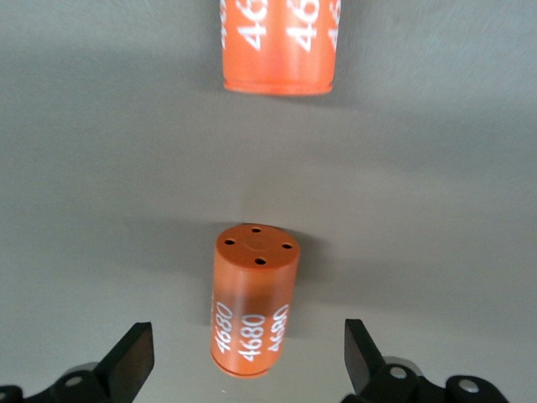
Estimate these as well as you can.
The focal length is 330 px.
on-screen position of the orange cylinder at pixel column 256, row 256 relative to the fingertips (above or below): above
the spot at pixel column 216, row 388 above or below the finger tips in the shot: below
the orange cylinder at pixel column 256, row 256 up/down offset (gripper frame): 3.6 centimeters up
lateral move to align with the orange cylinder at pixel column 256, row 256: 0.3 centimeters to the right
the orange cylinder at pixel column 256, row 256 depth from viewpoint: 16.5 centimeters
